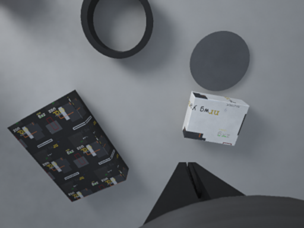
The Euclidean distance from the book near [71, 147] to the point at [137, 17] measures 8.7 inches.
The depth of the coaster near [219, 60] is 10.8 inches.
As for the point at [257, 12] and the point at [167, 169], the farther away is the point at [167, 169].
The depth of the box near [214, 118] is 11.0 inches.
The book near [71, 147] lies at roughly 12.0 inches from the camera.
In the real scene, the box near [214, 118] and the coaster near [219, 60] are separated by 3.3 inches, point to point.
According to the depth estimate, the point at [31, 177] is 14.7 inches from the camera.
